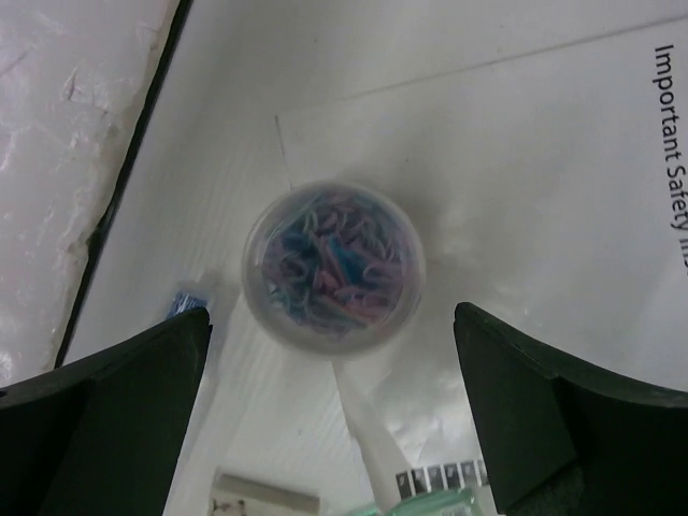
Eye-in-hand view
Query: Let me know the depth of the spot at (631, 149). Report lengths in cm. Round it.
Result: 18 cm
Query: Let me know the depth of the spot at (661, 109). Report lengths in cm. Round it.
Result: 18 cm
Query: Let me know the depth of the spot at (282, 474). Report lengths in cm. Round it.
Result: 22 cm
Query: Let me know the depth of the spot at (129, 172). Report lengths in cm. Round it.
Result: 19 cm
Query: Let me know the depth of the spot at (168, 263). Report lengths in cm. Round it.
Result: 20 cm
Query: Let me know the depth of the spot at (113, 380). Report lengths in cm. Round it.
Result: 9 cm
